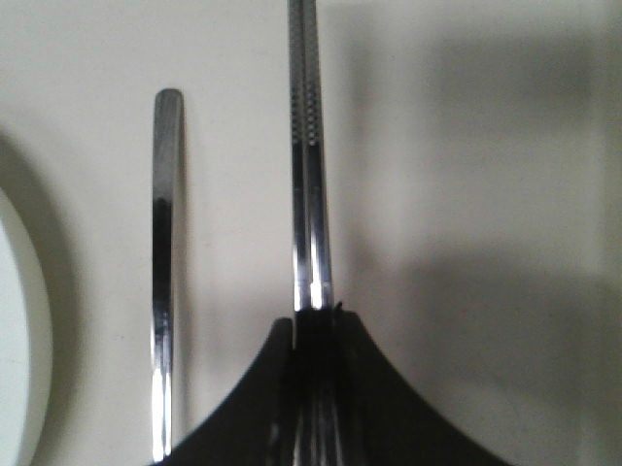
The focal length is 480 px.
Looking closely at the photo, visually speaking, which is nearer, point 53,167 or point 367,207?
point 367,207

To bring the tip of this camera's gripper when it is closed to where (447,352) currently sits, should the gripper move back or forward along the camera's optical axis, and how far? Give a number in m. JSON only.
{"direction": "forward", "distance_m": 0.025}

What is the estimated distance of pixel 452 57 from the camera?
0.145 metres

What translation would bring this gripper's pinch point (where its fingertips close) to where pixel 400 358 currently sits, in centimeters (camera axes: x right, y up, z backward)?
(2.5, -0.9, -2.8)

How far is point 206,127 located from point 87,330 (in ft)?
0.270

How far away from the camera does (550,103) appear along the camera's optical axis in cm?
13.8

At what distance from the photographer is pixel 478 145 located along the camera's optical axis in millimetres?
142

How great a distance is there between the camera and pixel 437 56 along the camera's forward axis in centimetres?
14.6

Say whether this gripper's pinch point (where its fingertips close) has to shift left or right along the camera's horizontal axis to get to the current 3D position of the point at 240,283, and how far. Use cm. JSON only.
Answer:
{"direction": "left", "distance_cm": 2.5}

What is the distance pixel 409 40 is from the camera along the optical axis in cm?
14.8

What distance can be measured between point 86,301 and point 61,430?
0.151ft

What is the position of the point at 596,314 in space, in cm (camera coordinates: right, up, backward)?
(7.9, -2.5, -13.2)

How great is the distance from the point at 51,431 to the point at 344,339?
0.430ft

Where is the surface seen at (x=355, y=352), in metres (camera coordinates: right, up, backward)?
(0.009, -0.025, -0.093)

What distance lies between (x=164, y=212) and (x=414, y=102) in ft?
0.291

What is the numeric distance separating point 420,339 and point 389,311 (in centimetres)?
1.2

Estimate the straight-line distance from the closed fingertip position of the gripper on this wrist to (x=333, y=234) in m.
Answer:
0.045

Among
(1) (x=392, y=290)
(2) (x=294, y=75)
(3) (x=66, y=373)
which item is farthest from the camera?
(3) (x=66, y=373)

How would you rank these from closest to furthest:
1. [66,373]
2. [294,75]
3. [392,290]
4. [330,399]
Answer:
[330,399], [294,75], [392,290], [66,373]

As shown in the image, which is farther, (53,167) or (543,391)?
(53,167)

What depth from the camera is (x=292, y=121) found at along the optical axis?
12.7 centimetres

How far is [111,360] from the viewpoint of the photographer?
16.6 centimetres

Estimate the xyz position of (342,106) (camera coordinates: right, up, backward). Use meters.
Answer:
(0.011, 0.037, -0.152)

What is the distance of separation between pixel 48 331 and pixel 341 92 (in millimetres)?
125

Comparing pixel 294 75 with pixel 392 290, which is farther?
pixel 392 290

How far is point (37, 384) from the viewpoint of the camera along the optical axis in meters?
0.158

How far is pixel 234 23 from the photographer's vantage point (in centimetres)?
16.1
